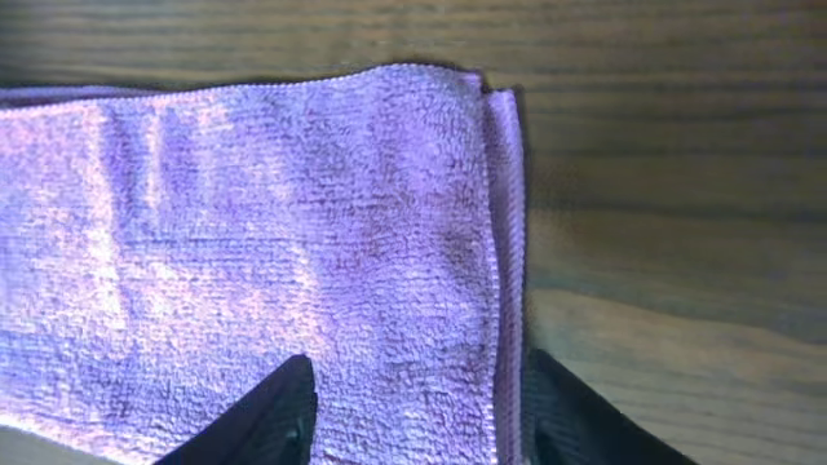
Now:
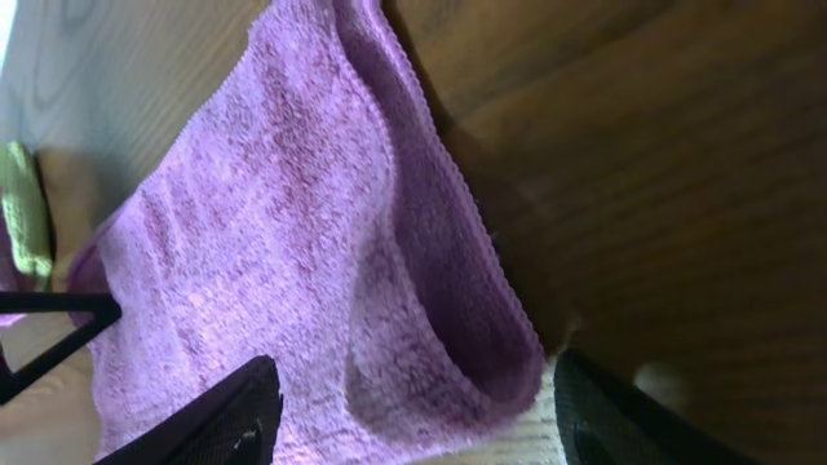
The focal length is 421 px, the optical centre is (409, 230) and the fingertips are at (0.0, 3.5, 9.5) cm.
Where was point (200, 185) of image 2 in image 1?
[224, 166]
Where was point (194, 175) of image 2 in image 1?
[220, 150]
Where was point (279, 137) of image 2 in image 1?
[374, 212]
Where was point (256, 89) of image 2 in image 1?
[365, 146]
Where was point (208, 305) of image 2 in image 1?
[178, 283]
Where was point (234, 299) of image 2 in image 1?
[220, 295]
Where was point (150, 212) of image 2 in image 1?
[118, 142]
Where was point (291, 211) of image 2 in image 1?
[350, 274]
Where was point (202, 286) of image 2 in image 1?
[179, 263]
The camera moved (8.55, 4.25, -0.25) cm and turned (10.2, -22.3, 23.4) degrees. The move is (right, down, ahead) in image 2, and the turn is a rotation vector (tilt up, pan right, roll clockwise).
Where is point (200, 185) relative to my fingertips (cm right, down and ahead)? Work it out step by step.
Match in image 1: (224, 166)
Lens distortion: small
Without the rotation = (224, 166) rotated by (-10.2, 22.3, -23.4) degrees = (400, 283)
Shift in x = 400 - 200 = 200 px
Pixels from centre = 400 - 409 = -9 px
Depth = (focal length * move right - pixels from centre * move ahead) / shift = (421 * 8.55 - (-9) * (-0.25)) / 200 = (3599.55 - 2.25) / 200 = 3597.3 / 200 = 18.0 cm
Right of the camera = (x - centre x) * depth / focal length = (200 - 409) * 18.0 / 421 = -8.9 cm
Down from the camera = (y - centre y) * depth / focal length = (185 - 230) * 18.0 / 421 = -1.9 cm
Offset = (right, down, depth) - fingertips = (-8.9, -1.9, 18.0) - (0.0, 3.5, 9.5) = (-8.9, -5.4, 8.5) cm
If I closed now, would that point be between the fingertips? no
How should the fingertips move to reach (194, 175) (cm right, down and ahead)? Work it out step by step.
Match in image 1: (220, 150)
Lens distortion: small
Without the rotation = (220, 150) rotated by (-10.2, 22.3, -23.4) degrees = (392, 271)
Shift in x = 392 - 194 = 198 px
Pixels from centre = 392 - 409 = -17 px
Depth = (focal length * move right - pixels from centre * move ahead) / shift = (421 * 8.55 - (-17) * (-0.25)) / 198 = (3599.55 - 4.25) / 198 = 3595.3 / 198 = 18.2 cm
Right of the camera = (x - centre x) * depth / focal length = (194 - 409) * 18.2 / 421 = -9.3 cm
Down from the camera = (y - centre y) * depth / focal length = (175 - 230) * 18.2 / 421 = -2.4 cm
Offset = (right, down, depth) - fingertips = (-9.3, -2.4, 18.2) - (0.0, 3.5, 9.5) = (-9.3, -5.9, 8.7) cm
If I closed now, would that point be between the fingertips? no
